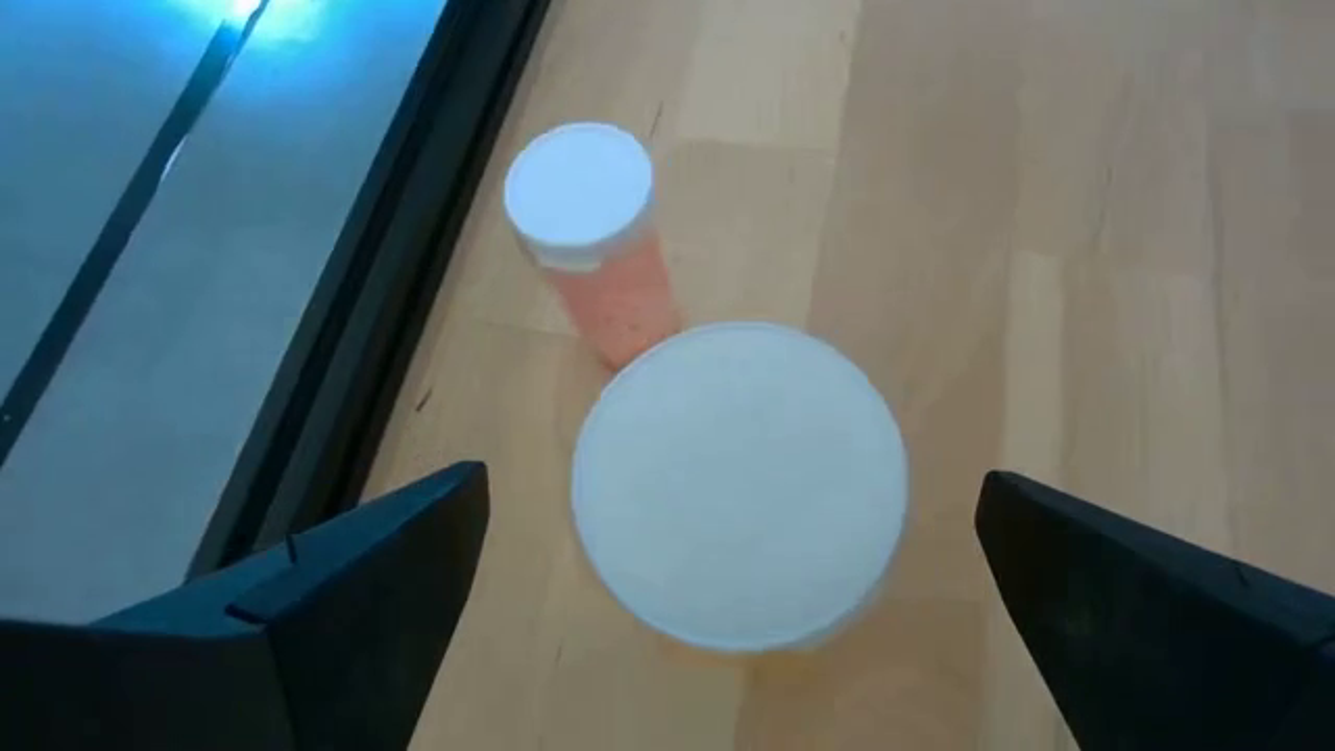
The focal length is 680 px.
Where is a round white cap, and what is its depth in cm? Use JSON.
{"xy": [739, 487], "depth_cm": 8.8}
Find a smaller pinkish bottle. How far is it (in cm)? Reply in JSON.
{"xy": [580, 174], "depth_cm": 11.6}
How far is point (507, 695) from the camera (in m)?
0.144
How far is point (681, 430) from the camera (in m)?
0.091
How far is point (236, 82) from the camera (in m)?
0.767
